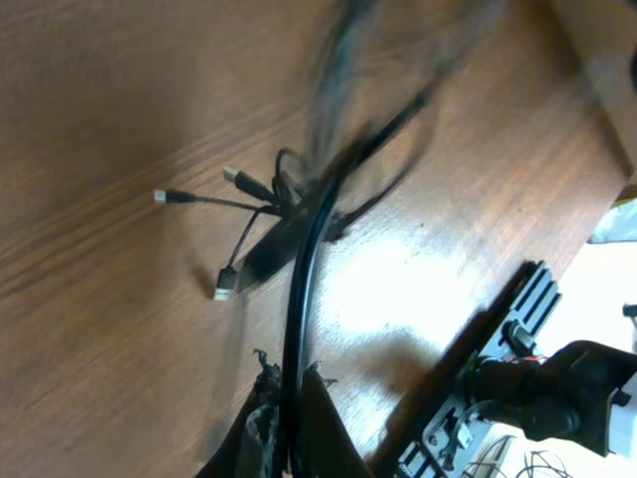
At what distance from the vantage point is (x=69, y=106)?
1.083 ft

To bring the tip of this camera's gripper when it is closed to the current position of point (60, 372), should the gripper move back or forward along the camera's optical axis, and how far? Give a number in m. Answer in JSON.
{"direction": "forward", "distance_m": 0.209}

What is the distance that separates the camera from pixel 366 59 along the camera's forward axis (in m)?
0.49

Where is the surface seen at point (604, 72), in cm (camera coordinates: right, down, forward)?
(46.9, -27.4, 72.5)

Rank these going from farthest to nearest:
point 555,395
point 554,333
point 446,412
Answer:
point 554,333
point 446,412
point 555,395

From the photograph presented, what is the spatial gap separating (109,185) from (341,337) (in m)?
0.25

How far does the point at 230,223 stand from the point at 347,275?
132mm

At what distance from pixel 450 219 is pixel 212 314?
309 mm

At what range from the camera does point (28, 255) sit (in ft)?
0.99

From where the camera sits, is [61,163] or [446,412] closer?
[61,163]

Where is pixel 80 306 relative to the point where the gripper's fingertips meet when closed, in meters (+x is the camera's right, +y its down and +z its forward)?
(-0.175, 0.017, 0.221)

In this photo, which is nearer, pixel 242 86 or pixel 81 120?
pixel 81 120

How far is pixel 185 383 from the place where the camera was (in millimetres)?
348

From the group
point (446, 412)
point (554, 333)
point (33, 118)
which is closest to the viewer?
point (33, 118)

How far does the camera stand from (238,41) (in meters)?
0.41

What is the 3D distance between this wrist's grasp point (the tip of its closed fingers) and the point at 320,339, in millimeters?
327

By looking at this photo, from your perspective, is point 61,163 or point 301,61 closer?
point 61,163

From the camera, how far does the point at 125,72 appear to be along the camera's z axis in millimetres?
356

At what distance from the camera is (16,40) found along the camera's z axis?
12.48 inches

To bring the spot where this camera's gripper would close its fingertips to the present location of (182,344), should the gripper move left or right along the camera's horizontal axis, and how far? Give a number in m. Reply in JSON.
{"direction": "left", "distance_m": 0.107}

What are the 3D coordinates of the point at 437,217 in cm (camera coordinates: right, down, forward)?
(13.9, -2.6, 51.7)

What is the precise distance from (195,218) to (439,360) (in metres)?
0.31

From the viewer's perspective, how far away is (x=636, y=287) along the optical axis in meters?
2.35

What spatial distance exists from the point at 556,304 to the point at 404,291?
0.24 m

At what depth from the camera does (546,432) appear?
385 mm

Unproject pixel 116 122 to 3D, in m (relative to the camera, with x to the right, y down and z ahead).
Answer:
(-0.167, -0.096, 0.347)

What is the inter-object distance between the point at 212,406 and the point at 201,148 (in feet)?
0.73
